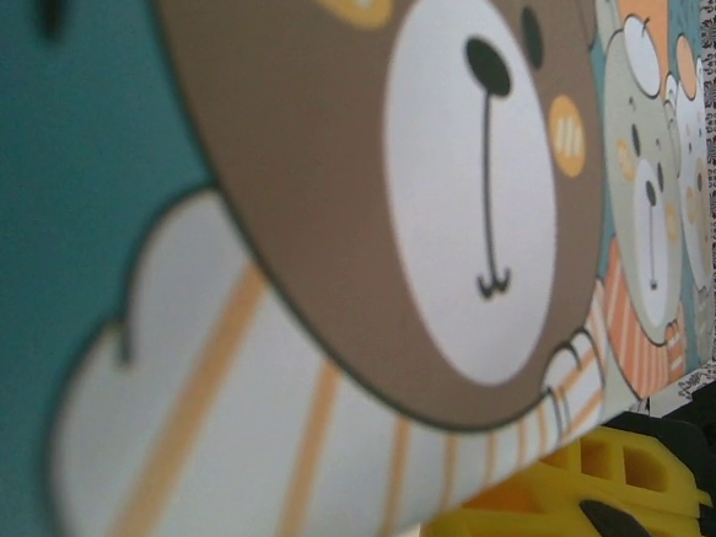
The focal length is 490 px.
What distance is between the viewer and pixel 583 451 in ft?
0.437

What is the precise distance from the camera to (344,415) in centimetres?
5.0

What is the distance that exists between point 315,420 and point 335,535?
1.3 centimetres

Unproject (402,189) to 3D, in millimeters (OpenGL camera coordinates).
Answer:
(5, 9, -57)

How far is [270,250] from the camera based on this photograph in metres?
0.047

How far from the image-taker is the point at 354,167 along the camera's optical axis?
53mm

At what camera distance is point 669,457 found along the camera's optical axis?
0.415 feet

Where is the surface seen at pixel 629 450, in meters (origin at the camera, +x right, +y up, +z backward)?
(0.074, -0.050, -0.129)

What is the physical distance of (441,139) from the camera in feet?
0.199

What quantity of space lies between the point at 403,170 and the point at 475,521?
44mm

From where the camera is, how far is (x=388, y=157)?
0.183ft

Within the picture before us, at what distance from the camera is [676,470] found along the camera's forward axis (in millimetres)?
124

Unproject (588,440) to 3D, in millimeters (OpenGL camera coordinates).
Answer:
(65, -48, -133)

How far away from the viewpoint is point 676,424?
0.437 ft
